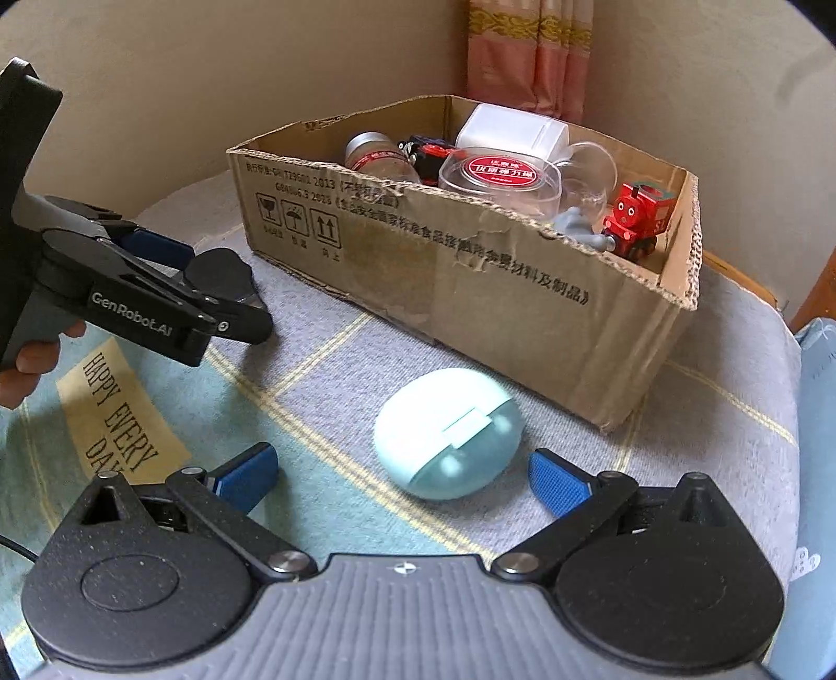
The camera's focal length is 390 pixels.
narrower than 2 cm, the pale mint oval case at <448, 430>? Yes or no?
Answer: no
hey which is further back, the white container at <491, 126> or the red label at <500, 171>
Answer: the white container
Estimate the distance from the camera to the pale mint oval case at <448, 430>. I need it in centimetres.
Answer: roughly 12.6 cm
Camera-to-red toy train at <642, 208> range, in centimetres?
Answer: roughly 19.8 cm
